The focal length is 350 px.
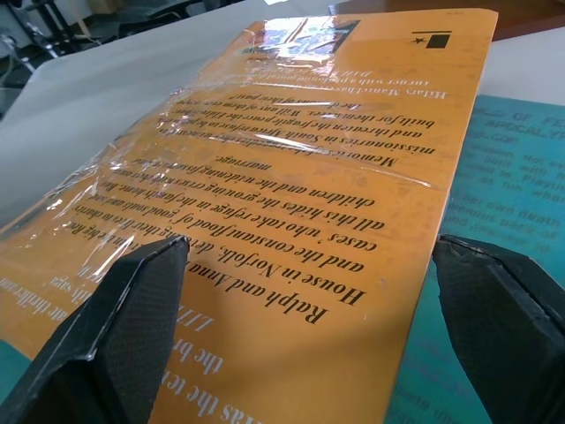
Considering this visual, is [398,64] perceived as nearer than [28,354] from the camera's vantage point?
No

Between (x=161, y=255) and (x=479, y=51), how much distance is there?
6.27 inches

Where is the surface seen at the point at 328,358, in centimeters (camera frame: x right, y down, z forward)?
(1.3, 3.6, 8.5)

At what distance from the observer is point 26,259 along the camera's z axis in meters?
0.13

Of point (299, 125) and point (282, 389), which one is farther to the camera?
point (299, 125)

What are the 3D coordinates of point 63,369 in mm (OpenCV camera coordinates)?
(-34, 25, 55)

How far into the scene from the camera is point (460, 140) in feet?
0.39

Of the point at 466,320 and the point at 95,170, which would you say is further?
the point at 95,170

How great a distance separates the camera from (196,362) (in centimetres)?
9.2

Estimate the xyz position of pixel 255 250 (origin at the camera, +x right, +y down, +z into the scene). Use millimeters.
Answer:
(-7, 12, 111)

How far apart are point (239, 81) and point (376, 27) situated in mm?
79

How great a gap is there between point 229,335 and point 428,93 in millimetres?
120

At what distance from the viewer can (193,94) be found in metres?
0.19

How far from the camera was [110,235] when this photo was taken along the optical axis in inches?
5.10

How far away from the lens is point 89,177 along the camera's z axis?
0.16m

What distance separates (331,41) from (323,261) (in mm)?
137

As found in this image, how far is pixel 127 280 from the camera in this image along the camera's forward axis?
0.232 ft

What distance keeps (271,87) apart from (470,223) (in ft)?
0.36

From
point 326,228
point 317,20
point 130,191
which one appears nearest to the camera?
point 326,228

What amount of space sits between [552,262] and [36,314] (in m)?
0.18

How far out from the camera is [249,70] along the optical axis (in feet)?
0.62

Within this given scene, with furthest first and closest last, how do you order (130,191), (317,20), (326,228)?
(317,20) → (130,191) → (326,228)

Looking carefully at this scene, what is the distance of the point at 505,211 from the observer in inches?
5.55
